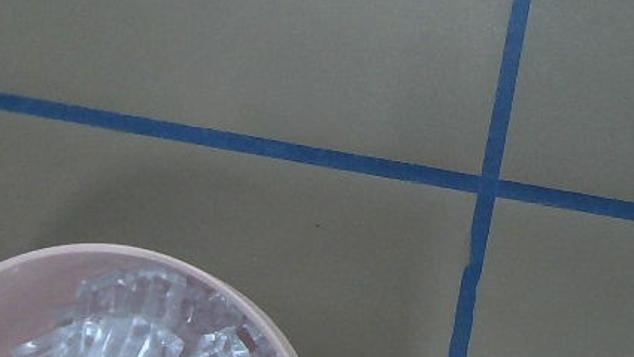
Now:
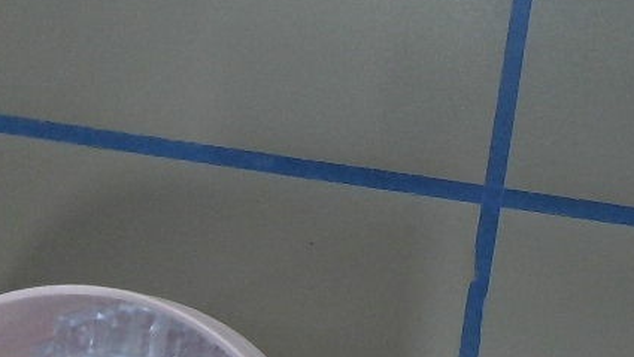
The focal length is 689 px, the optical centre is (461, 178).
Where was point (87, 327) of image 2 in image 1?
[108, 292]
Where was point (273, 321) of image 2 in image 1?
[279, 298]
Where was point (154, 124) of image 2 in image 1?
[175, 111]
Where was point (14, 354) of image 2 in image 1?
[37, 315]
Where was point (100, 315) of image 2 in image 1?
[121, 281]
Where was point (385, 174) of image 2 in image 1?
[389, 163]
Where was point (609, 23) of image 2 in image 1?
[600, 30]
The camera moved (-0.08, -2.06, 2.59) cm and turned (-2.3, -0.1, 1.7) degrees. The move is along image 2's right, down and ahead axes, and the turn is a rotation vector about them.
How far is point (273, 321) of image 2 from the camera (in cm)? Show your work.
Same point in image 1: (279, 298)
Lens distortion: small
Corrected for the turn = (279, 298) rotated by (2.3, 0.1, -1.7) degrees = (285, 275)
Disparity in y = 275 - 321 = -46 px
Pixels from centre = 275 - 178 = 97 px
Depth = (focal length * move down - pixels from centre * move ahead) / disparity = (689 * (-2.06) - 97 * 2.59) / (-46) = (-1419.34 - 251.23) / (-46) = -1670.57 / (-46) = 36.3 cm
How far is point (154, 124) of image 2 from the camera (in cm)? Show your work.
Same point in image 1: (175, 111)
Lens distortion: small
Corrected for the turn = (175, 111) rotated by (2.3, 0.1, -1.7) degrees = (173, 92)
Disparity in y = 92 - 124 = -32 px
Pixels from centre = 92 - 178 = -86 px
Depth = (focal length * move down - pixels from centre * move ahead) / disparity = (689 * (-2.06) - (-86) * 2.59) / (-32) = (-1419.34 - (-222.74)) / (-32) = -1196.6 / (-32) = 37.4 cm
